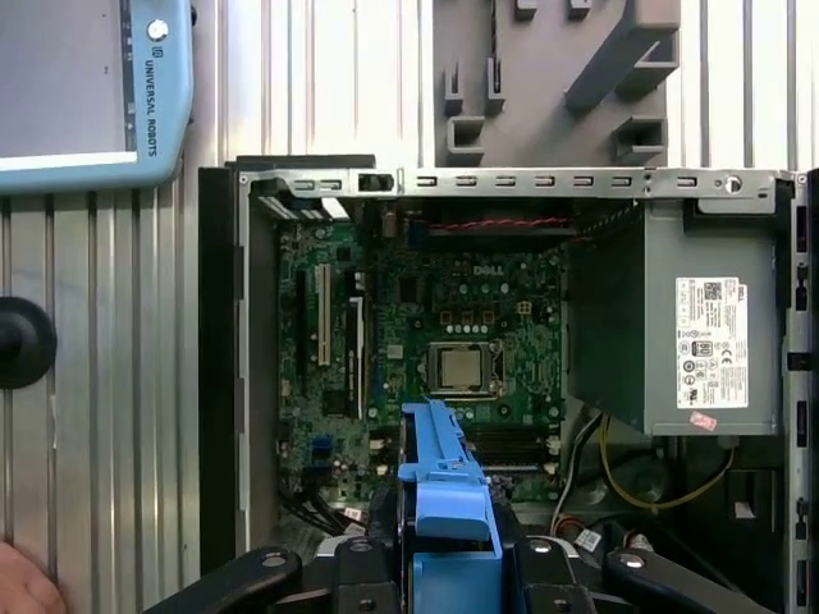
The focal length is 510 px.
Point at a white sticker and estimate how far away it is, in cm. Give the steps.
Position in the image: (712, 303)
Endpoints: (712, 278), (712, 407)
Size in pixels = 407 - 278 = 129 px
Actual size ≈ 7.6 cm
Depth = focal length × actual size / size in pixels = 510 × 7.6 / 129 = 30.0 cm
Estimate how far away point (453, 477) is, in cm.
14.1
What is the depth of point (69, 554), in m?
0.456
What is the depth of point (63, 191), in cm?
43.0
